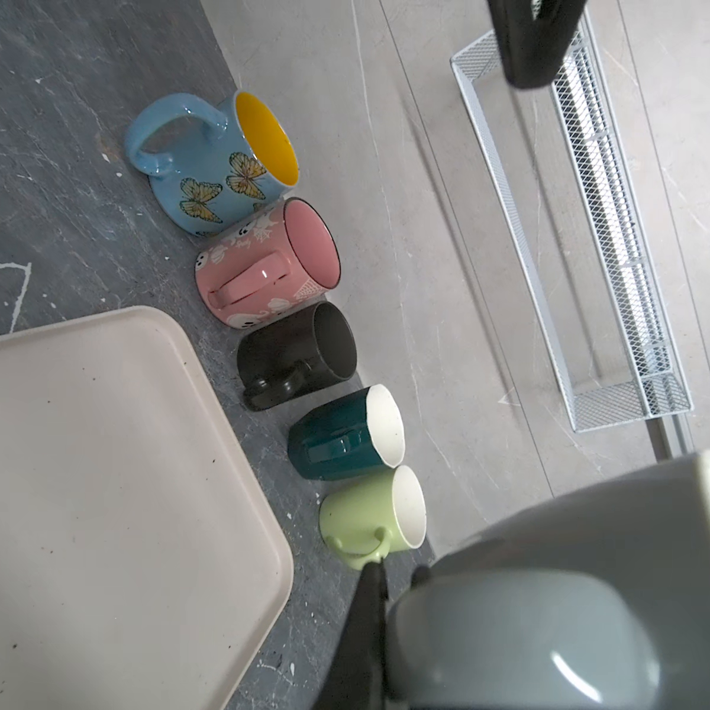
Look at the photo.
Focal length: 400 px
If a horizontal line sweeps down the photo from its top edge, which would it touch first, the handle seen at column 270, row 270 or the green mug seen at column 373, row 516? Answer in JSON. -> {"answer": "the handle"}
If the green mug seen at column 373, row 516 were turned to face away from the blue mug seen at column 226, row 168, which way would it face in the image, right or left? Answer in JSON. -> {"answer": "right"}
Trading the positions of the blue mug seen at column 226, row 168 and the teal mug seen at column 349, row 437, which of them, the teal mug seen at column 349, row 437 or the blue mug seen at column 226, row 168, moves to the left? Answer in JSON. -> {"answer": "the teal mug"}
